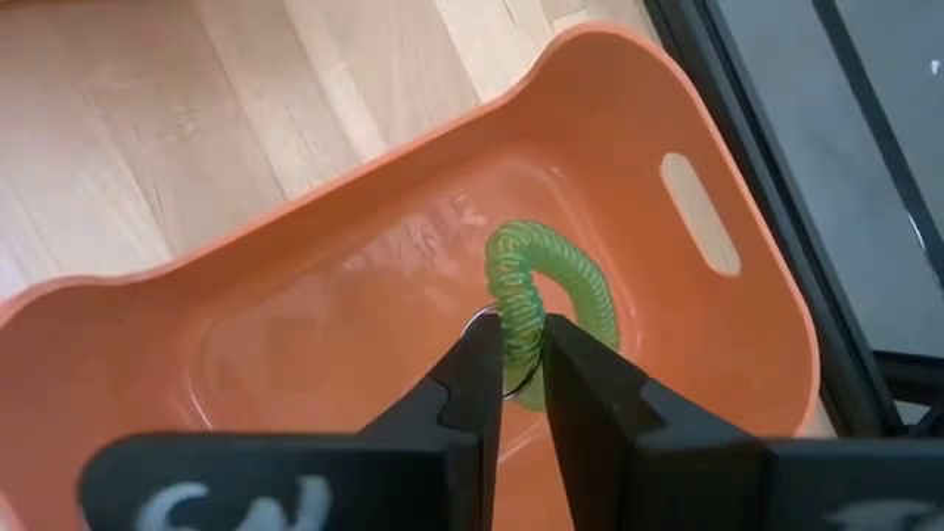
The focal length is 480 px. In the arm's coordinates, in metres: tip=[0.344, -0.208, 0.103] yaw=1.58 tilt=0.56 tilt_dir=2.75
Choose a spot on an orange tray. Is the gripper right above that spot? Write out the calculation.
Orange tray: pixel (230, 339)
Spot straight below the gripper: (519, 348)
Offset right in the picture ≈ -0.084 m
Offset up in the picture ≈ 0.002 m
Picture right, in the arm's axes = (cos(yaw), sin(yaw)) = (cos(1.58), sin(1.58)) = (-0.009, 1.000)
Picture up, in the arm's axes = (-sin(yaw), cos(yaw)) = (-1.000, -0.009)
Move = offset right × picture right + offset up × picture up = -0.084 × (-0.009, 1.000) + 0.002 × (-1.000, -0.009) = (-0.001, -0.084) m
Target = tip + move = (0.344, -0.208) + (-0.001, -0.084) = (0.343, -0.292) m
Distance to move = √((-0.001)² + (-0.084)²) = 0.084 m
Lined up (within 0.02 m)? 0.084 ≥ 0.02, so no
